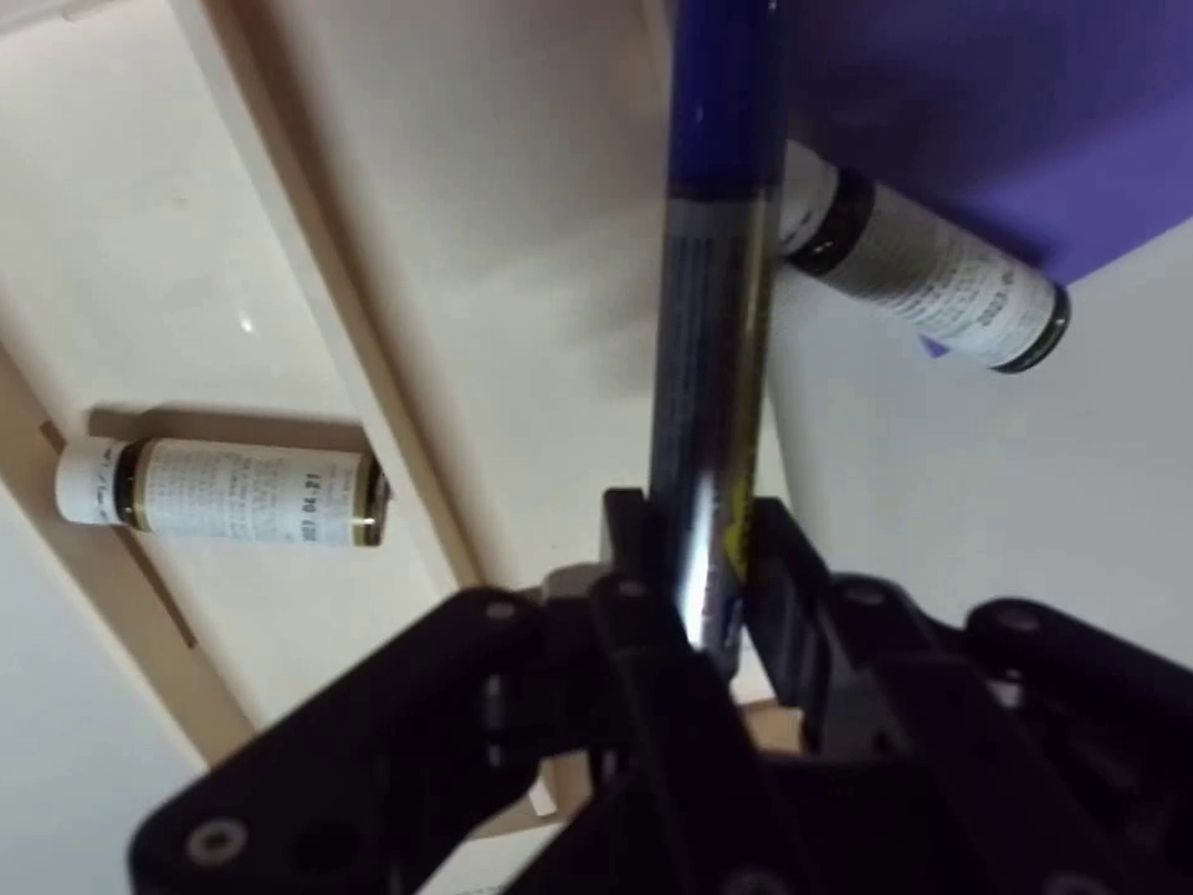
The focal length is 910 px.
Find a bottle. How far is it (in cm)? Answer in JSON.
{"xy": [167, 486], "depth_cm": 22.1}
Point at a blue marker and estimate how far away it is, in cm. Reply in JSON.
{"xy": [725, 141], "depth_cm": 13.4}
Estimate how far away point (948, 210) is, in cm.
21.2
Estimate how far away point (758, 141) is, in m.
0.13
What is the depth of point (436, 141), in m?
0.20
